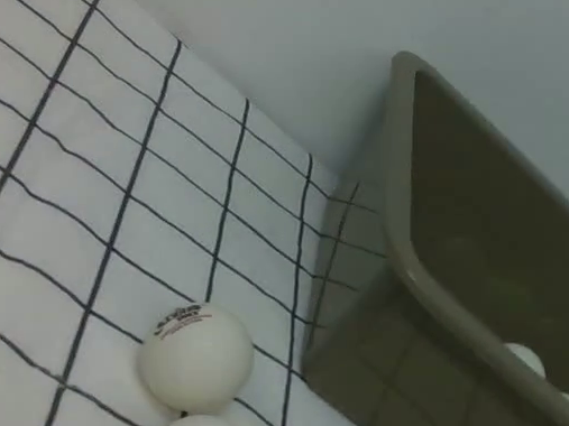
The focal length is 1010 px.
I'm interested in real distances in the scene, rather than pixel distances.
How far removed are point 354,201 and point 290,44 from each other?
106 mm

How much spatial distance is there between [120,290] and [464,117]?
0.782 ft

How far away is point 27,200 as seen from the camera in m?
0.415

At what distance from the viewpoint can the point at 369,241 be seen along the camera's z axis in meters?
0.466

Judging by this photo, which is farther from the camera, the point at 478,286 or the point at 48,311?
the point at 478,286

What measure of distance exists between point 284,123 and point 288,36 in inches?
2.20

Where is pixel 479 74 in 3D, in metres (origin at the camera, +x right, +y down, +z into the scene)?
(0.112, -0.080, 0.579)

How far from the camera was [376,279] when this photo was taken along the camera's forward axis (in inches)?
16.82

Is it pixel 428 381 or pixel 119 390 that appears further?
pixel 428 381

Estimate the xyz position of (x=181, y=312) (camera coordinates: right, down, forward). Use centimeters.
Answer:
(-3.8, 3.7, 38.4)

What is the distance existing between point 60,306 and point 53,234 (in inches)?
1.40

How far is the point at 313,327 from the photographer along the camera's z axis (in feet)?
1.600

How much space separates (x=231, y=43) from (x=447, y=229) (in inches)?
6.39

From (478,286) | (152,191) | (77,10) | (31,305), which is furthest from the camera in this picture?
(478,286)

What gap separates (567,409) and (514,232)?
0.560 ft

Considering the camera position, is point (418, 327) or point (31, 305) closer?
point (31, 305)

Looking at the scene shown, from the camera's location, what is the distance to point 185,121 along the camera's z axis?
54.3cm

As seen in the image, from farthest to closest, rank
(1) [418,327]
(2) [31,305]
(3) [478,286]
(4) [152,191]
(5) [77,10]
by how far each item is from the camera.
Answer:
1. (3) [478,286]
2. (5) [77,10]
3. (4) [152,191]
4. (1) [418,327]
5. (2) [31,305]

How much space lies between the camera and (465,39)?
1.869 ft

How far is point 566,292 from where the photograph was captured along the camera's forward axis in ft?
1.948

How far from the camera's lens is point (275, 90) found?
0.603 metres

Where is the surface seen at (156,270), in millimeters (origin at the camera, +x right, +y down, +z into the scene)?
(-54, 25, 444)

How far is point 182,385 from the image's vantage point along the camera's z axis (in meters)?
0.378
